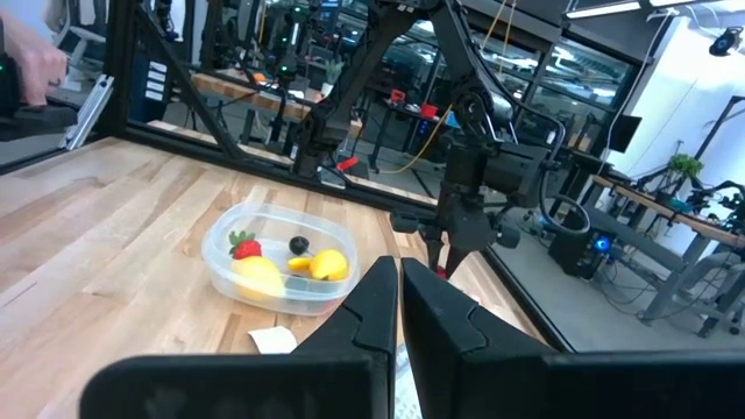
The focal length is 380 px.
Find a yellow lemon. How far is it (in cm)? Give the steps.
Pixel: (260, 285)
Edges: (238, 282), (281, 274)
Size in the image = √((281 − 238)² + (282 − 274)²) = 44 px
Physical size ≈ 4.2 cm
Depth = focal length × physical size ÷ size in the image = 380 × 4.2 ÷ 44 = 36.3 cm
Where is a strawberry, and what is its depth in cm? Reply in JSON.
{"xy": [247, 248], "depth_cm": 41.8}
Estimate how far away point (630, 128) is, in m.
3.524
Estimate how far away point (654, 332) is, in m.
2.695
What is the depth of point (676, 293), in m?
2.943
